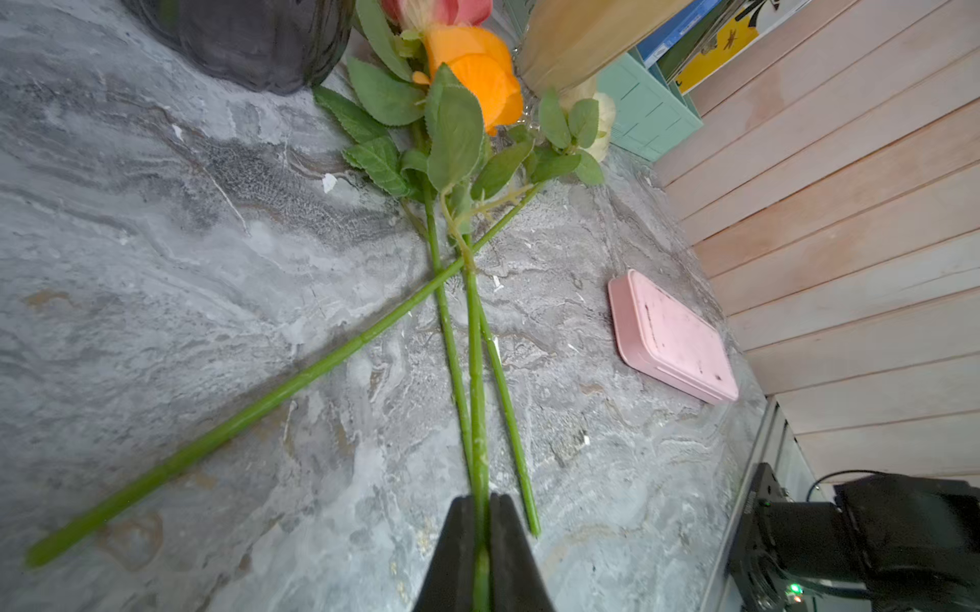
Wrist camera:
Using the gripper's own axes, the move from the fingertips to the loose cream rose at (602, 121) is 12.9cm right, 9.4cm up and 34.9cm forward.
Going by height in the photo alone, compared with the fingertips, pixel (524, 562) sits lower.
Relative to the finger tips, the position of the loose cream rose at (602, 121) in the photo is higher.
